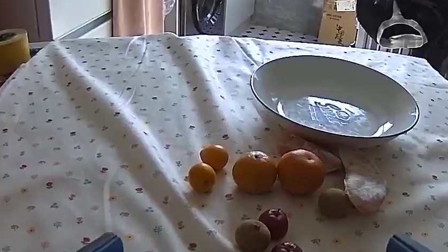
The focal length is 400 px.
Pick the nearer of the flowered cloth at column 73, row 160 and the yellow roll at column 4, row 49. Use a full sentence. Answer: Out of the flowered cloth at column 73, row 160 and the yellow roll at column 4, row 49, closest to the camera is the flowered cloth.
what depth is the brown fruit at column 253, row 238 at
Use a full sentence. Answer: Looking through the camera, the brown fruit at column 253, row 238 is about 29.6cm away.
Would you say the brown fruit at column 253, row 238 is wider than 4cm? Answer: No
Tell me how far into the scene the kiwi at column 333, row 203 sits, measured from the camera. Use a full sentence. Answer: The kiwi at column 333, row 203 lies at roughly 34.0cm from the camera.
